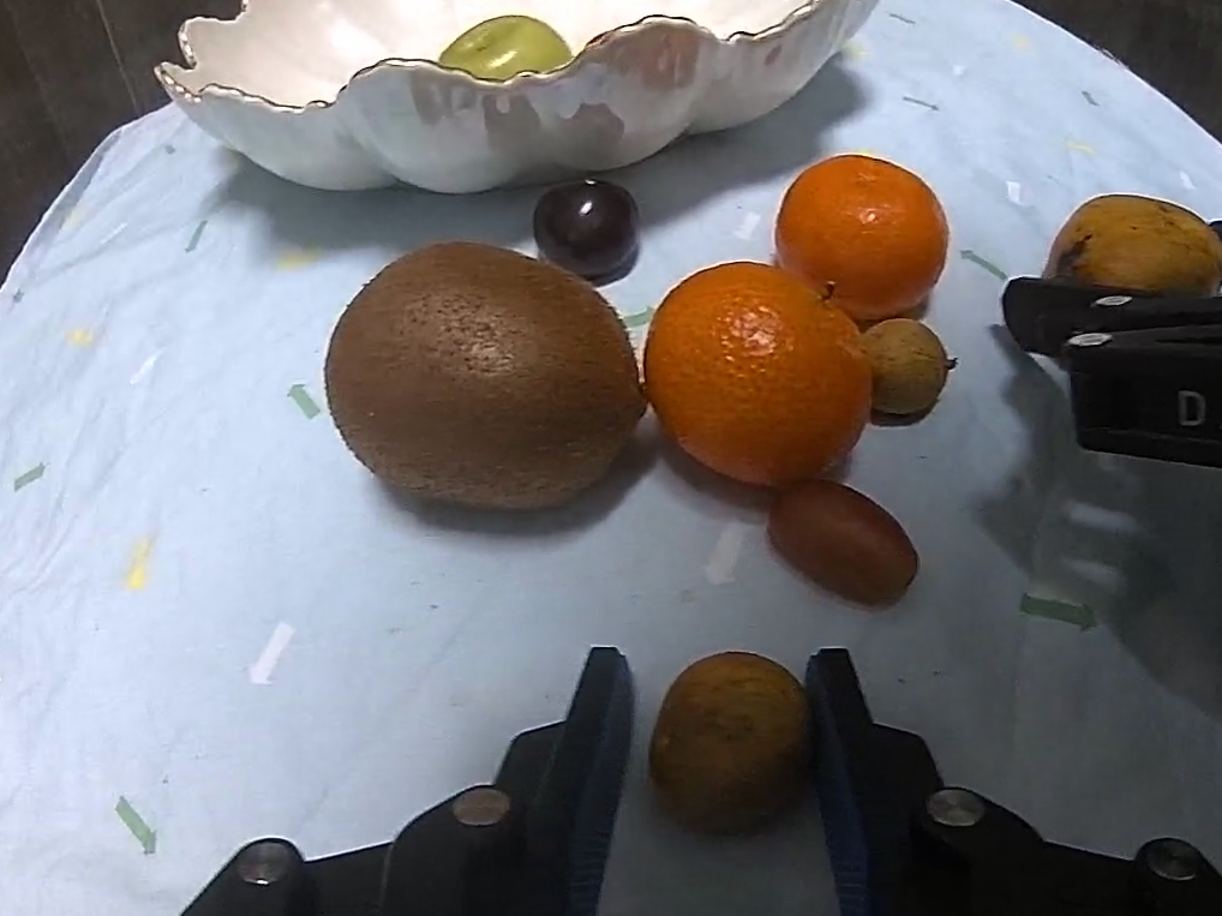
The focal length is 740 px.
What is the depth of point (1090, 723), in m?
0.120
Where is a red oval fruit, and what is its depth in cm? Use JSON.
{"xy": [844, 543], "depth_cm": 13.2}
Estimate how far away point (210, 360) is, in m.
0.176
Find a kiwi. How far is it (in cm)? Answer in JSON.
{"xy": [481, 372], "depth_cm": 11.7}
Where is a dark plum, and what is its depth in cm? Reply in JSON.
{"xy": [583, 226], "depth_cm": 18.4}
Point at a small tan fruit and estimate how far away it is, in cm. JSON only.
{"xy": [900, 367], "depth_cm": 15.5}
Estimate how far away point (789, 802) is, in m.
0.114
